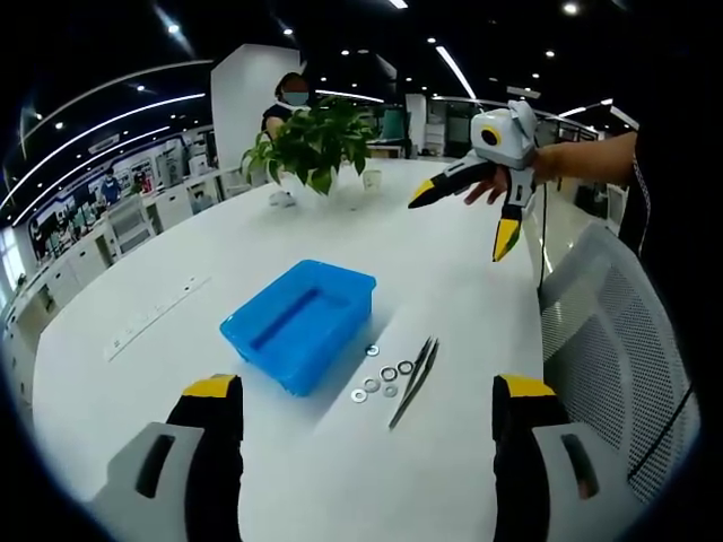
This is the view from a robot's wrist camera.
[INFO] nearer of the point at 221,105 and the point at 176,235: point at 176,235
[INFO] distance from the point at 221,105 to the point at 176,235 (cm): 342.5
[INFO] distance from camera to the point at 301,363 (cm): 19.6
[INFO] measured depth of the point at 467,442 (cm): 16.3
[INFO] camera range to the point at 243,202 (cm): 87.2
